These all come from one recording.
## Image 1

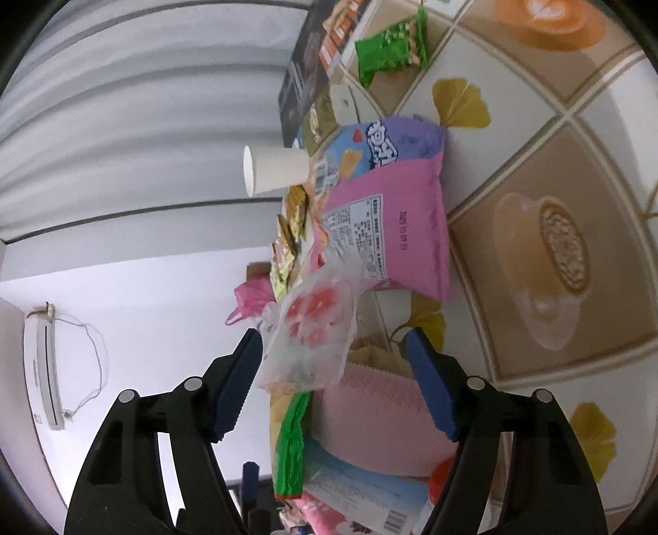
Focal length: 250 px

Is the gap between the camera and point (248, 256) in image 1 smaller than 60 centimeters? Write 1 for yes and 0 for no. 0
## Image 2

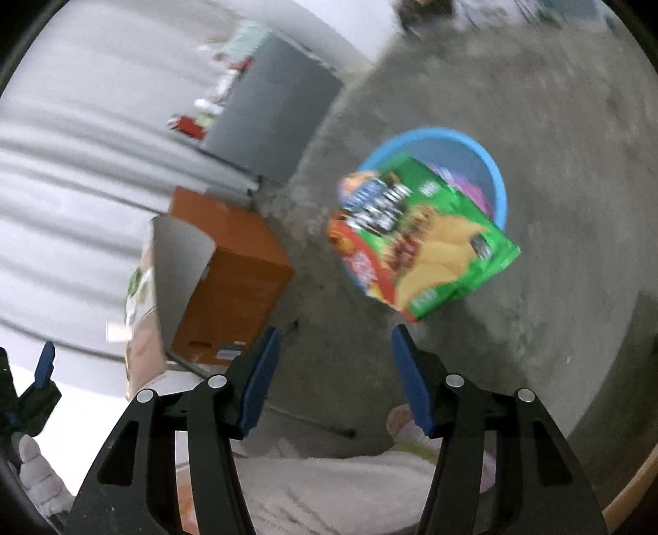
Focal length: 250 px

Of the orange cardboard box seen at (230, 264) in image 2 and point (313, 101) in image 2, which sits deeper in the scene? point (313, 101) in image 2
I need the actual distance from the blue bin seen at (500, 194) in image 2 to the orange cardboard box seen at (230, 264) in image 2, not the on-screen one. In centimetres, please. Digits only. 62.4
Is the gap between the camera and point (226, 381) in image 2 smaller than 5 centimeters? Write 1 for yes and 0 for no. 0
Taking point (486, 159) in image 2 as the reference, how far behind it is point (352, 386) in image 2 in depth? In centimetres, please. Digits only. 31.2
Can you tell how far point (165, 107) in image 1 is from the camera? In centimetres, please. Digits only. 63.4
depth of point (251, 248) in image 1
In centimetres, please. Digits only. 122.6
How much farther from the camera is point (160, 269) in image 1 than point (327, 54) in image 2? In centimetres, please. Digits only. 30.7
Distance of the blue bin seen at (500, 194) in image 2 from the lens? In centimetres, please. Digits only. 21.5
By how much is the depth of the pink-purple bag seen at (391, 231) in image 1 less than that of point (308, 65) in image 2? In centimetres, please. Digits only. 62.6
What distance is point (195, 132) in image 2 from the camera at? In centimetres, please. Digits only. 86.1
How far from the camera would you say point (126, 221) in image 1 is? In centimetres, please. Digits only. 101.7
